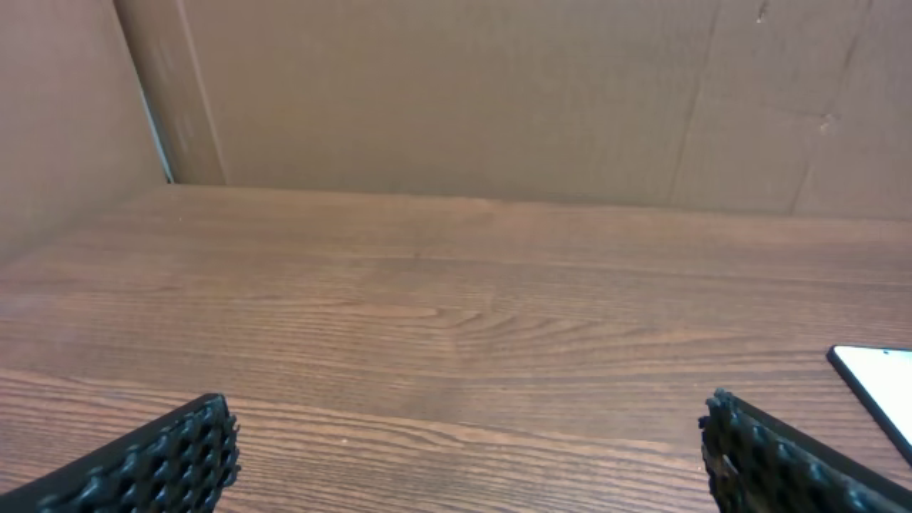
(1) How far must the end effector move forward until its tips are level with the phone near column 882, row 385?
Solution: ~0.174 meters
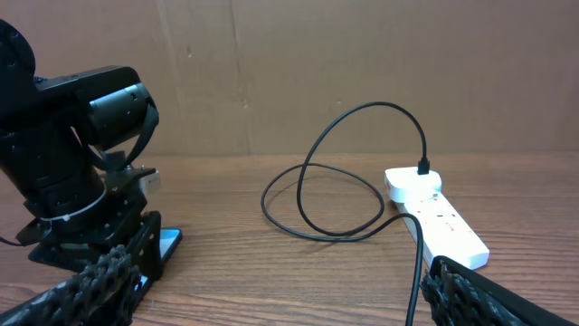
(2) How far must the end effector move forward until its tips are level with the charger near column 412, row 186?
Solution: ~0.271 meters
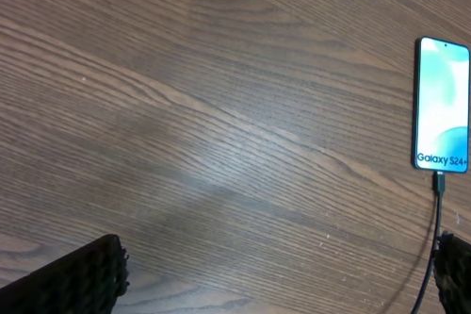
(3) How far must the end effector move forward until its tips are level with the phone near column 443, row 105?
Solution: ~0.274 meters
